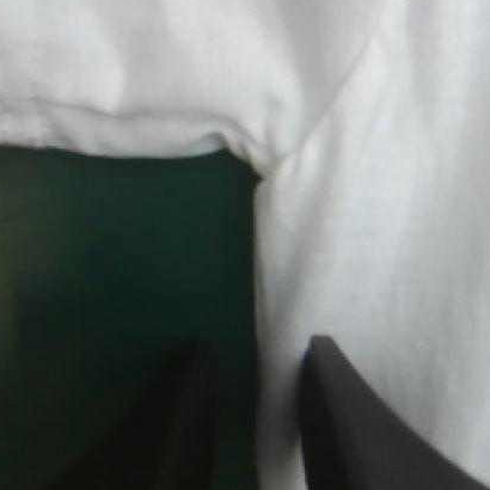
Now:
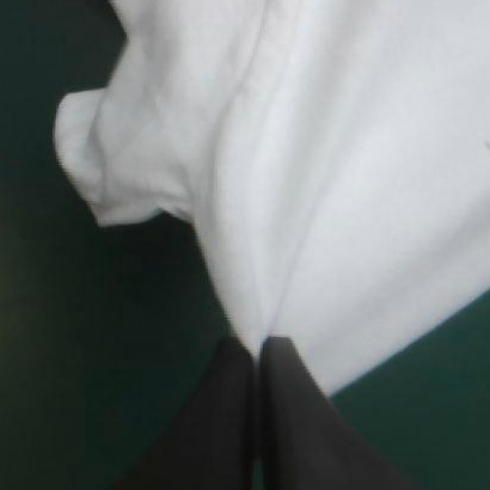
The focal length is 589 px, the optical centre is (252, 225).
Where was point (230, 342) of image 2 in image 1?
on the gripper
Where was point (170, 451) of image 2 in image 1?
on the gripper
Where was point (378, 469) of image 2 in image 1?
on the gripper
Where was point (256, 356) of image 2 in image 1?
on the gripper
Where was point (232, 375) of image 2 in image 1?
on the gripper
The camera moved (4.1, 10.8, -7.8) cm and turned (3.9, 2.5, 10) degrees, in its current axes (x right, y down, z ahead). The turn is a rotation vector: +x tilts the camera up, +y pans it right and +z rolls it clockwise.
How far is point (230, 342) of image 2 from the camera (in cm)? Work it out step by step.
In image 1: it moves with the camera, so can't triangulate
Estimated depth ≈ 11.3 cm
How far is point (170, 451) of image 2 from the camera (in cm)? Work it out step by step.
In image 1: it moves with the camera, so can't triangulate
Estimated depth ≈ 7.7 cm
